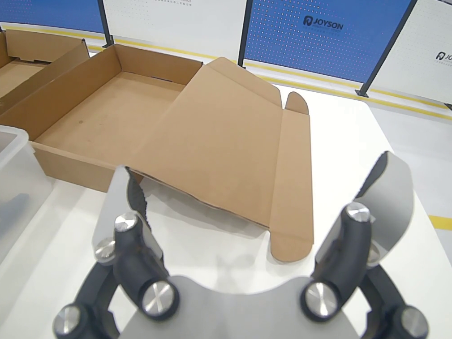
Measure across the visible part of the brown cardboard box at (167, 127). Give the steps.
Actual span ≈ 48.4 cm
Opposite edges: (48, 84), (311, 181)
Span in pixels = √((311 − 48)² + (181 − 84)²) = 280 px
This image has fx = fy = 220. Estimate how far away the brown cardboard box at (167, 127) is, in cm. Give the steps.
Depth = focal length × actual span / span in pixels = 220 × 48.4 / 280 = 38.0 cm
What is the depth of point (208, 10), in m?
2.072
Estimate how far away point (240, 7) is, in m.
2.027
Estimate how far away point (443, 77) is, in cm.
225.9
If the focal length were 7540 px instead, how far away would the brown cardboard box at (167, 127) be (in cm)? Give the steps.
Depth = focal length × actual span / span in pixels = 7540 × 48.4 / 280 = 1303.3 cm
